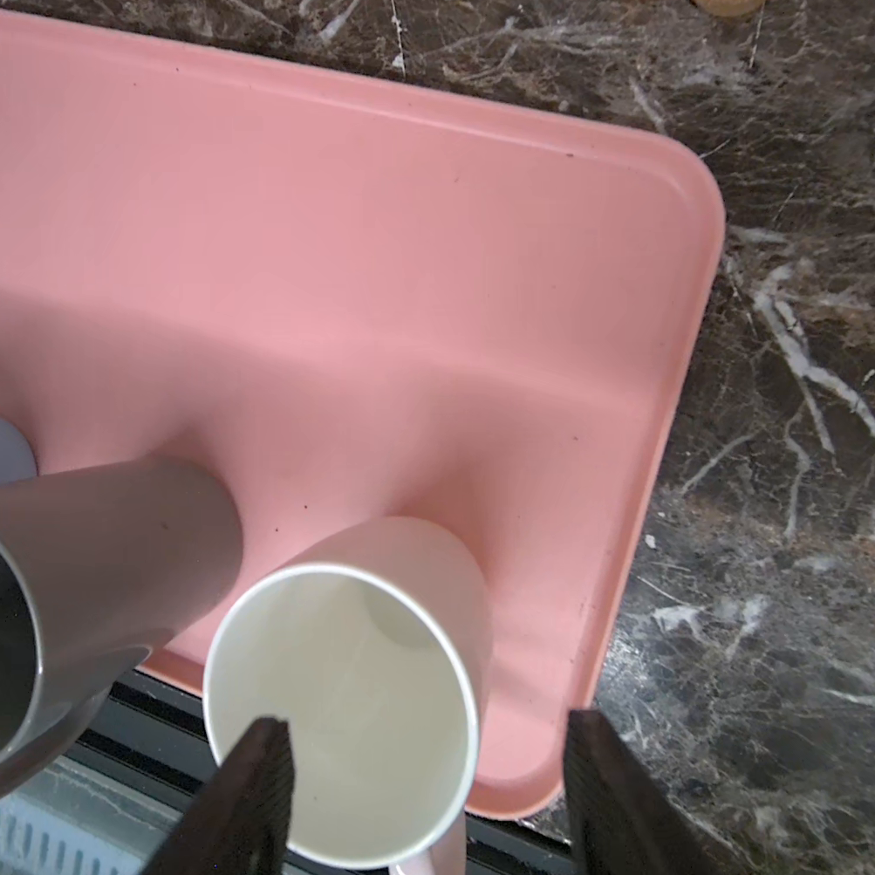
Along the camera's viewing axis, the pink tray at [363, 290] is 10.2 inches out.
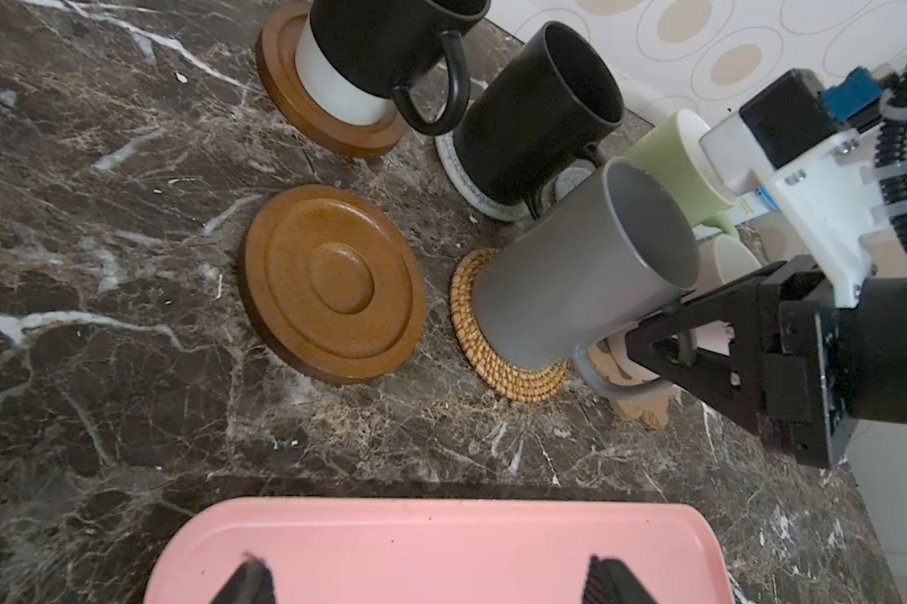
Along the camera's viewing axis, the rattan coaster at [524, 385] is 14.1 inches out.
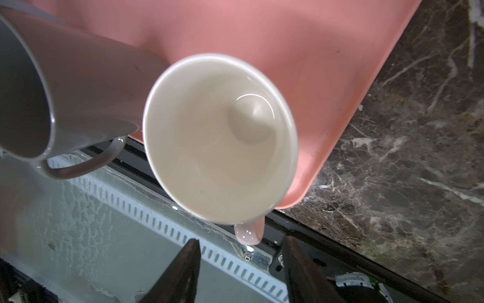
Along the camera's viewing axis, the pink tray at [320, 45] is 5.7 inches out.
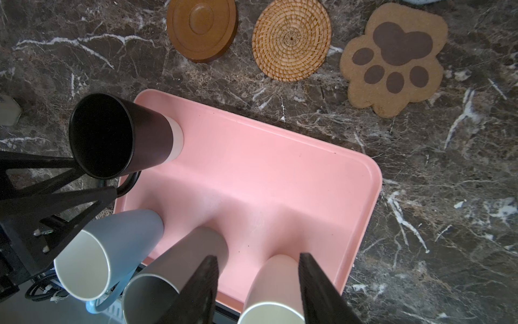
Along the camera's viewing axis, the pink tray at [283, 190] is 10.4 inches out.
